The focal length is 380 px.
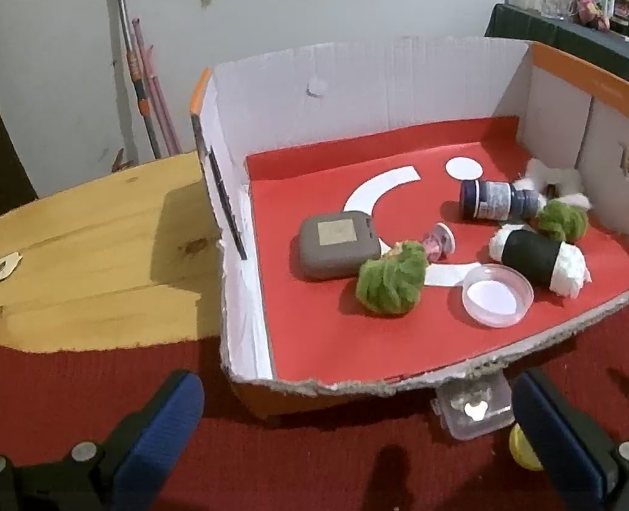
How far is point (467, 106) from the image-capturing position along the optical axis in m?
0.295

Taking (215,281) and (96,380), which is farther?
(215,281)

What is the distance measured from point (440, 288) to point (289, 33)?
112.4 cm

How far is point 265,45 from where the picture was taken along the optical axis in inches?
41.91

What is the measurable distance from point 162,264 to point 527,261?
0.822ft

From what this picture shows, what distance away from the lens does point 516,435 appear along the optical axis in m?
0.136

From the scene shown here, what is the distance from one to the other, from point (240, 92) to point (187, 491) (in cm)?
25.7

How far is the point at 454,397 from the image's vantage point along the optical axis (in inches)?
5.98

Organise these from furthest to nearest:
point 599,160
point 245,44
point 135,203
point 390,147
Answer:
point 245,44, point 135,203, point 390,147, point 599,160

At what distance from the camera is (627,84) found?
0.550 feet

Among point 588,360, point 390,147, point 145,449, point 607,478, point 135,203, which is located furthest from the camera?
point 135,203

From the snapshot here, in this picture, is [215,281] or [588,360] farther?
[215,281]

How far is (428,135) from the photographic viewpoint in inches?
12.14

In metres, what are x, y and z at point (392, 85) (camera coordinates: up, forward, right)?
(0.138, 0.278, 0.060)

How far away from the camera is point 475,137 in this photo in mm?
314

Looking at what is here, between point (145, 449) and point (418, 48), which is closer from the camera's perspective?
point (145, 449)

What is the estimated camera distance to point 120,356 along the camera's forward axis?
208 millimetres

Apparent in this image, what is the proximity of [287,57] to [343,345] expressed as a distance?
20.5cm

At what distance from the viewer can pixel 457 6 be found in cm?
102.3

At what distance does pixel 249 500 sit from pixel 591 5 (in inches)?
57.70

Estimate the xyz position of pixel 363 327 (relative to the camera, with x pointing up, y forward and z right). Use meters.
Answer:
(-0.038, 0.195, 0.026)

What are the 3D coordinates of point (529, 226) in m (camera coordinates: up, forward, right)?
(0.022, 0.237, 0.153)

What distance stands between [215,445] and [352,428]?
0.223 feet
